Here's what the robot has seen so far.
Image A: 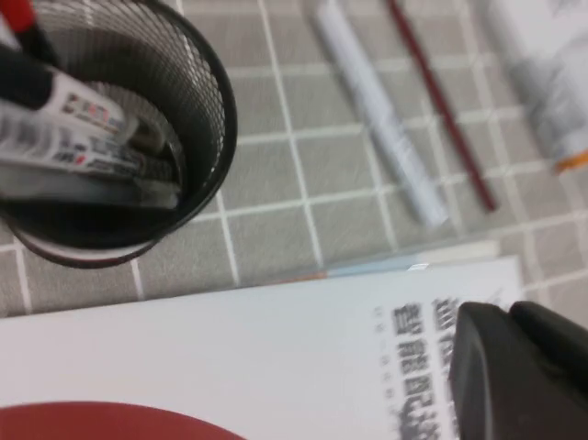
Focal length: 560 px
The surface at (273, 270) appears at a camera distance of 0.31 m.
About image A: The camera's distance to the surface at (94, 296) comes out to 0.27 m.
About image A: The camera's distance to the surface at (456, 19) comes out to 0.39 m.
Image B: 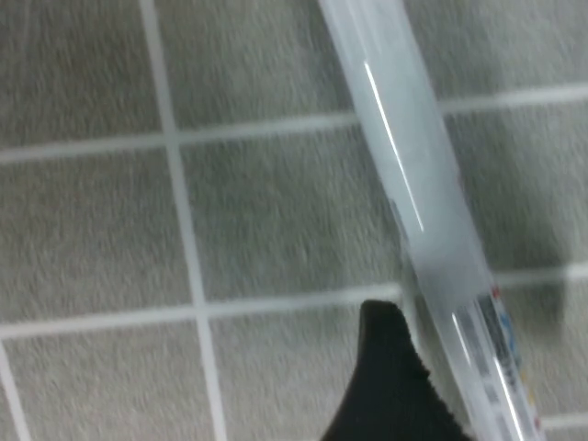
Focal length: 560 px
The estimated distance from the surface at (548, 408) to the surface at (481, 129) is 0.07 m.
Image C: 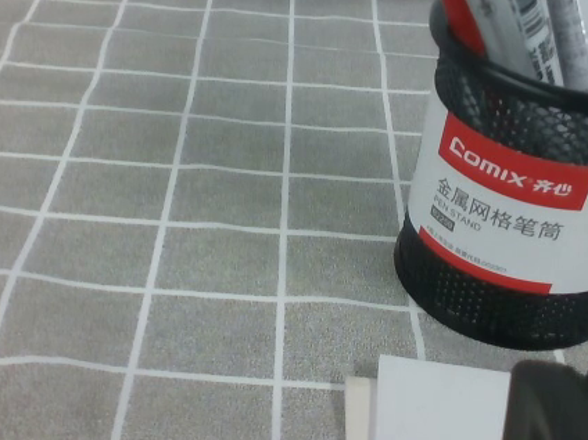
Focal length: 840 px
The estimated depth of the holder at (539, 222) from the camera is 0.27 m.
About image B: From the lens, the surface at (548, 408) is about 0.14 m away.
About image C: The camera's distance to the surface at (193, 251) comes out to 0.33 m.
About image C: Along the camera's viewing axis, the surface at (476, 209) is 0.27 m out.
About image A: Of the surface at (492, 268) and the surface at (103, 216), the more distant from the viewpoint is the surface at (492, 268).
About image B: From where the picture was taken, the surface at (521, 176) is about 0.13 m away.
